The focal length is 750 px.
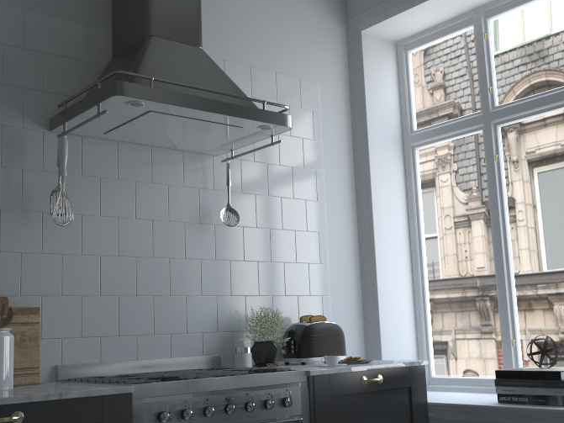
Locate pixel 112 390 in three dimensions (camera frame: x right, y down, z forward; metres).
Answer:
(-0.54, 0.57, 2.39)

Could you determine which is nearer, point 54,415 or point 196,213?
point 54,415

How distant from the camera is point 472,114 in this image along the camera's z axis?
4.03 meters

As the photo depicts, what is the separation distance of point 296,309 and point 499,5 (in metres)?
1.92

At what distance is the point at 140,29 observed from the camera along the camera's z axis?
122 inches

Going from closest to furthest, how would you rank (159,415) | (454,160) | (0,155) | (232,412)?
(159,415) < (232,412) < (0,155) < (454,160)

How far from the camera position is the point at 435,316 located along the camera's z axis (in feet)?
13.6

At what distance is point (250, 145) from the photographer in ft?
12.2

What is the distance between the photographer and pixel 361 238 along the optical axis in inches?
162

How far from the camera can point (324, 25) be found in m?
4.21

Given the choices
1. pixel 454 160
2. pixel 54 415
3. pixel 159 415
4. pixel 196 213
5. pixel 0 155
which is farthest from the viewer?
pixel 454 160

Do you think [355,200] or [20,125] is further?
[355,200]

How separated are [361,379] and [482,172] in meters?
1.45

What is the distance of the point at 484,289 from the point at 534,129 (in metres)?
0.87

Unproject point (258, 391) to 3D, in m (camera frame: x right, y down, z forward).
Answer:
(-0.09, 0.67, 2.78)

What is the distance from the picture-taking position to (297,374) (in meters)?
2.91

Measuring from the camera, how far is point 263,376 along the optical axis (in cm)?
280

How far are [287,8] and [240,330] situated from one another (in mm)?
1755

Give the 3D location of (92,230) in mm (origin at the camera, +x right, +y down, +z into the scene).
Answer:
(-791, 77, 3105)

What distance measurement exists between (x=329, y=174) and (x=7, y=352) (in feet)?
6.67

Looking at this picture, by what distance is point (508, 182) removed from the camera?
3846mm

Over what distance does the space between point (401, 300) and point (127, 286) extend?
65.0 inches
